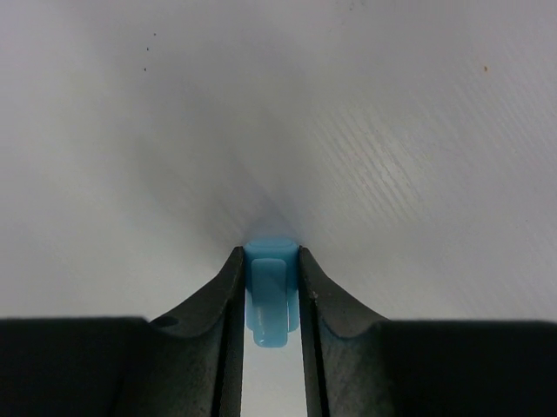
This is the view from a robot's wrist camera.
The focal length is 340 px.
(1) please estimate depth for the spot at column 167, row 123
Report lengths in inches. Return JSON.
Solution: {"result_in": 5.5}
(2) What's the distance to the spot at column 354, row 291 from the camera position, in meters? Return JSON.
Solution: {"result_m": 0.154}
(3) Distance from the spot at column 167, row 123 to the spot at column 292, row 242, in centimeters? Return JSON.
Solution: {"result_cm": 7.2}
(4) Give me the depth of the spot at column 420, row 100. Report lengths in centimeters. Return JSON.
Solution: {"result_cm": 13.3}
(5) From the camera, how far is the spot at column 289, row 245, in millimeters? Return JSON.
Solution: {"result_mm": 140}
